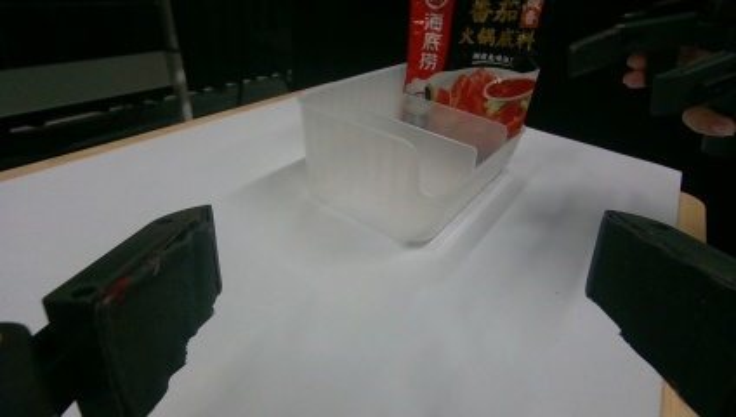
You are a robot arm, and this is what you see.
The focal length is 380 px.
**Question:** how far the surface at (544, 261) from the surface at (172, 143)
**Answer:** 39.8 cm

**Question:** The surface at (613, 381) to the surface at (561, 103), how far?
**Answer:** 72.4 cm

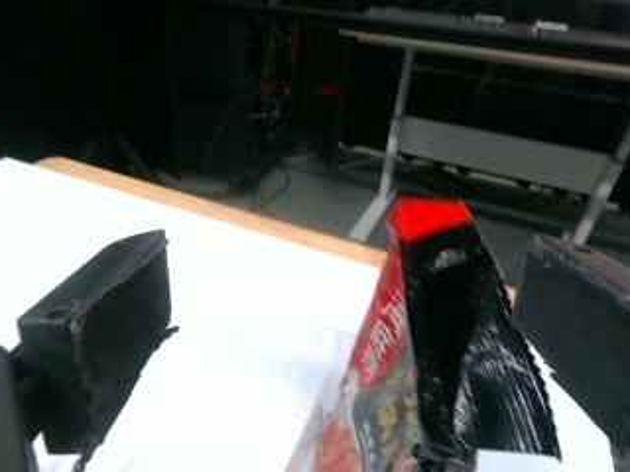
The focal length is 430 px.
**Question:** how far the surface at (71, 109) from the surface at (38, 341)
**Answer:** 162.9 cm

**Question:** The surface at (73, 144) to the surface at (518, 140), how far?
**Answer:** 159.4 cm

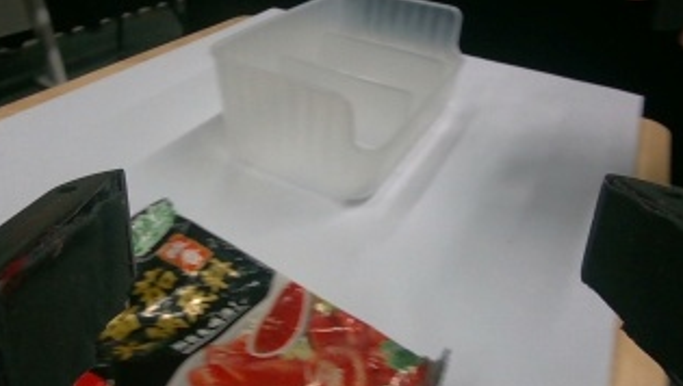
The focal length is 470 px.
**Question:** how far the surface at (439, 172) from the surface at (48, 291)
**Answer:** 35.7 cm

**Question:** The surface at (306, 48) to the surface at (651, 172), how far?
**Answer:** 33.4 cm

